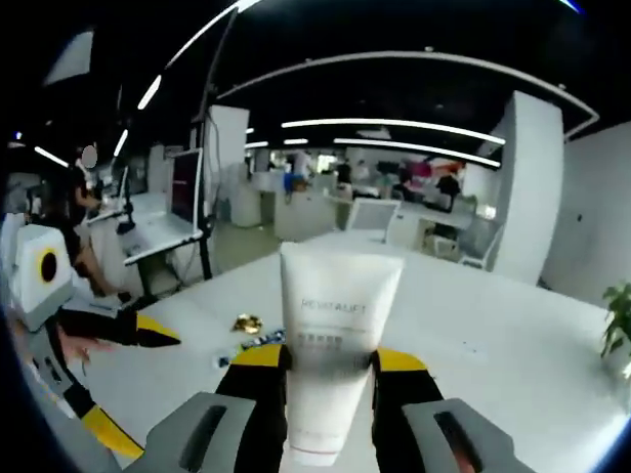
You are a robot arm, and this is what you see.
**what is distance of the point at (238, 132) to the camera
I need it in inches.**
approx. 168.0 inches

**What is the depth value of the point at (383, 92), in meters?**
approx. 3.143 meters

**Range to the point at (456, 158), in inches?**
approx. 151.9 inches

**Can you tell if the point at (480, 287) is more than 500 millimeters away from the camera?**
yes

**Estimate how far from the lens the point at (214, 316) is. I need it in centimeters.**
approx. 43.7 centimeters

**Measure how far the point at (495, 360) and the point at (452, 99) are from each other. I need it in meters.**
approx. 4.058 meters

